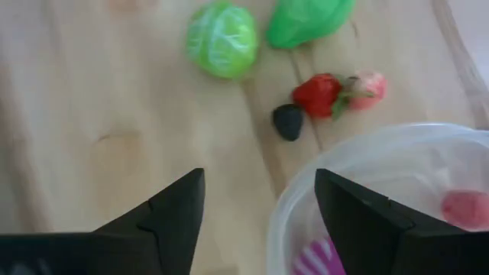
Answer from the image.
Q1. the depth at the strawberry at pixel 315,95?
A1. Approximately 17 centimetres.

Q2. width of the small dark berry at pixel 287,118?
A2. About 2 centimetres across.

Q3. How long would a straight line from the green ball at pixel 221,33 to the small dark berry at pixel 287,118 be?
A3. That's roughly 7 centimetres.

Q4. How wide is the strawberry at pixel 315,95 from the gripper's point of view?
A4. About 3 centimetres, judging by the image.

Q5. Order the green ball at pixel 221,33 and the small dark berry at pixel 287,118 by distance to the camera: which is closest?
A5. Looks like the green ball.

